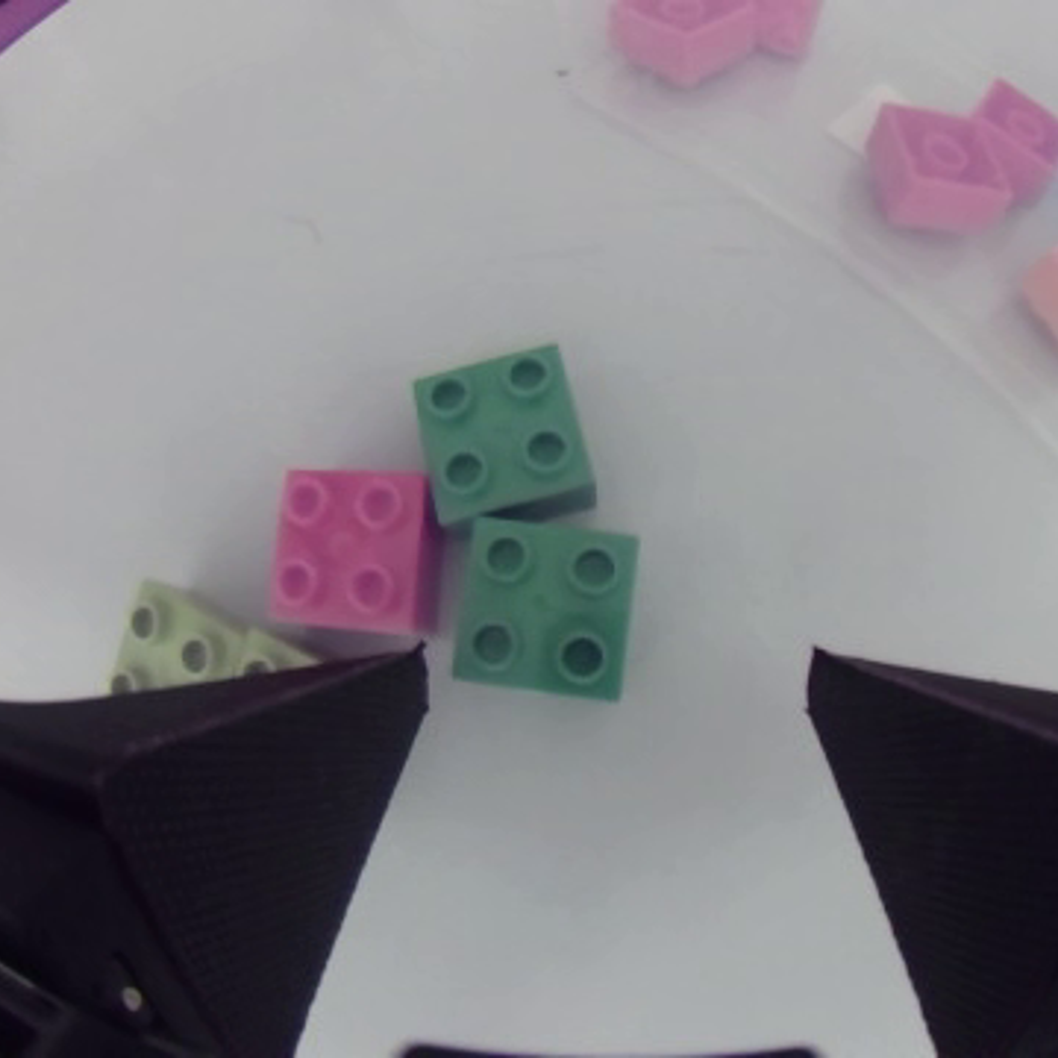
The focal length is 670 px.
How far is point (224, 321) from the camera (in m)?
0.154
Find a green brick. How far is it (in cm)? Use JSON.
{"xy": [545, 612], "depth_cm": 11.8}
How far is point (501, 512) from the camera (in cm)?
12.7
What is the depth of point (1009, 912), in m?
0.050
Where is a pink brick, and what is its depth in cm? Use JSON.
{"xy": [354, 545], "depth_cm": 12.1}
